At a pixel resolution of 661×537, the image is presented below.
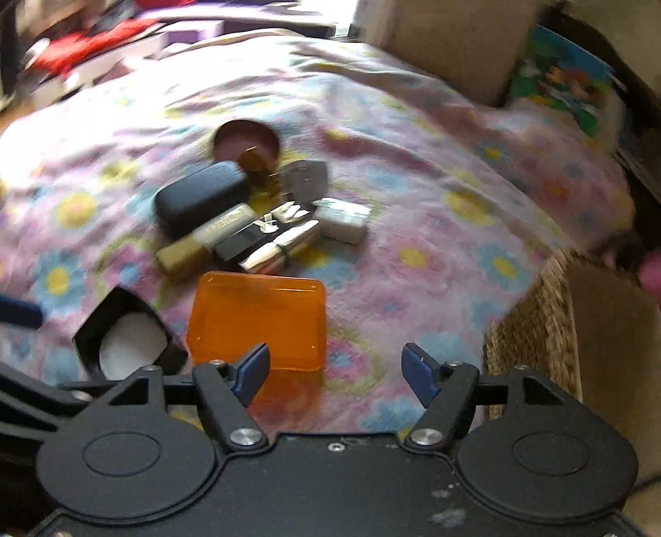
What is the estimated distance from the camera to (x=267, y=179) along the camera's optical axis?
0.268 m

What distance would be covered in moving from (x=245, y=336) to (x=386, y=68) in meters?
0.602

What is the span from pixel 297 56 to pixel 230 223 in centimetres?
52.1

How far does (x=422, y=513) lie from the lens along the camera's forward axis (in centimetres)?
3.7

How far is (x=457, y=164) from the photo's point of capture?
1.249 feet

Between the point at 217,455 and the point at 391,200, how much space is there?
0.926ft

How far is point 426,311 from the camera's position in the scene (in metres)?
0.231

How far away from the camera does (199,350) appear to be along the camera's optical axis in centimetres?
17.3

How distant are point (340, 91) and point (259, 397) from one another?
453 mm

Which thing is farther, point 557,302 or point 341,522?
point 557,302

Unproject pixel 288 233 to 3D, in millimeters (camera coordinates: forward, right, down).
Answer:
(235, -39, -32)

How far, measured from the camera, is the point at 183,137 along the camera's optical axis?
306mm

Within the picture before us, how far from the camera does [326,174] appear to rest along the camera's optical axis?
26.5 cm

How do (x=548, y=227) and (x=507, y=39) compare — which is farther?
(x=507, y=39)

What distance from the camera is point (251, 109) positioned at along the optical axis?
36.0 centimetres

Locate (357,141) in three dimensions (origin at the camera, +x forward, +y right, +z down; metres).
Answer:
(0.337, 0.022, -0.155)

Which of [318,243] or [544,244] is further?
[544,244]

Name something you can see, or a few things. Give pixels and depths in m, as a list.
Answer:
- plug (306, 178): 0.252 m
- cardboard box (446, 41): 0.589 m
- woven basket (537, 322): 0.142 m
- orange translucent box (256, 322): 0.185 m
- maroon lid (246, 141): 0.295 m
- dark blue case (203, 196): 0.228 m
